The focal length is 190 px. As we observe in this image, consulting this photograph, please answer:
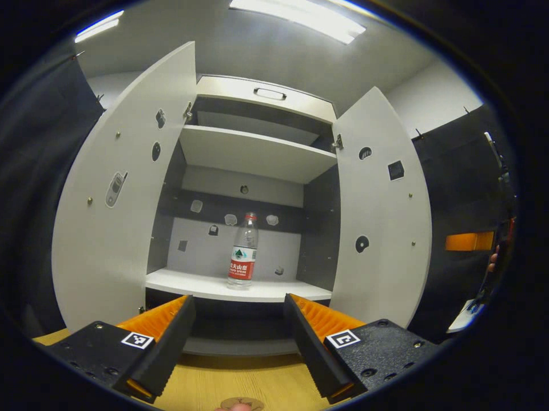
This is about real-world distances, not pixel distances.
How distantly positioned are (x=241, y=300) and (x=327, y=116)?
67.8cm

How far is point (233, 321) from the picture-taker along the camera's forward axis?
0.528 meters

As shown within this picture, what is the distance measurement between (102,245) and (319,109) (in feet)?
2.323

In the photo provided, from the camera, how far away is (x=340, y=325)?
8.7 cm

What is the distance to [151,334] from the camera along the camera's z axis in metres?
0.061

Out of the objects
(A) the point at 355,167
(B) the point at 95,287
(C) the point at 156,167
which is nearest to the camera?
(B) the point at 95,287

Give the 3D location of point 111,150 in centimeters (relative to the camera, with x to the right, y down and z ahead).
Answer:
(-17.8, -7.3, 13.5)

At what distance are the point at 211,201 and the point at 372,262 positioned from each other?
1.811 ft

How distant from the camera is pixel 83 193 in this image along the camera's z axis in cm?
10.0

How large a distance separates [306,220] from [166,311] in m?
0.636

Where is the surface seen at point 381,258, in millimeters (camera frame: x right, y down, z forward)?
(220, 116, 308)

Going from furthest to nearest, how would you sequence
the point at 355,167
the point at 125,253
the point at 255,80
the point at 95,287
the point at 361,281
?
the point at 255,80 > the point at 355,167 > the point at 361,281 > the point at 125,253 > the point at 95,287

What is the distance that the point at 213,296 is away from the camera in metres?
0.332

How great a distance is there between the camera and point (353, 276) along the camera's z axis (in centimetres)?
37.1

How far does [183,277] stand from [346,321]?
487 mm

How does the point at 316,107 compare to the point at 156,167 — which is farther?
the point at 316,107

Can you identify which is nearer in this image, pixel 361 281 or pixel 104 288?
pixel 104 288

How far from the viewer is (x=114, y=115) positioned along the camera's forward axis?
0.383 ft

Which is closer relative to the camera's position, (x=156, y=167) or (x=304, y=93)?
(x=156, y=167)

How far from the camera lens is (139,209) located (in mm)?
241

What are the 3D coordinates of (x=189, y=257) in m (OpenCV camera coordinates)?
(-0.294, 0.210, 0.571)

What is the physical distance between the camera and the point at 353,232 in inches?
16.47

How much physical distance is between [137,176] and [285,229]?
0.569 meters
